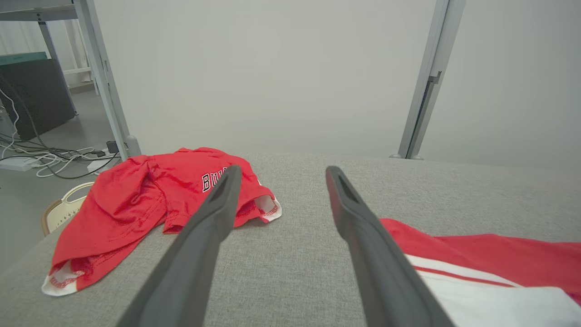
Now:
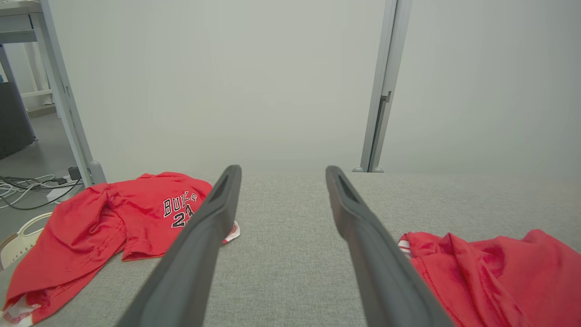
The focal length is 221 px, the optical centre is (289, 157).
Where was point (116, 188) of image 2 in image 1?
[155, 161]
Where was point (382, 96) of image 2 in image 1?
[430, 77]
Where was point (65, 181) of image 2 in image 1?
[104, 154]
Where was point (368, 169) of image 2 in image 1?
[407, 156]
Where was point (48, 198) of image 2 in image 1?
[88, 169]
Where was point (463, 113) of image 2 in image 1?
[521, 100]
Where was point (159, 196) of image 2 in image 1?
[197, 171]
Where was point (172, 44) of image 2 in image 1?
[207, 17]
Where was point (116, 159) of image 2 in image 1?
[151, 134]
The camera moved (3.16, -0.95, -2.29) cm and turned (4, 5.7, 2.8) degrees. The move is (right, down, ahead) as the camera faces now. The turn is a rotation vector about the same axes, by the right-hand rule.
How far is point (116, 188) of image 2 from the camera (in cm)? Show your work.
Match in image 1: (155, 161)
Lens distortion: small
Without the rotation = (155, 161) rotated by (-4, -5.7, -2.8) degrees = (123, 185)
Parallax in x = 123 − 116 = 7 px, too small to triangulate
Depth ≈ 36.2 cm
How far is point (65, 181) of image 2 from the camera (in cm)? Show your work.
Match in image 1: (104, 154)
Lens distortion: too large to triangulate
Depth ≈ 107.1 cm
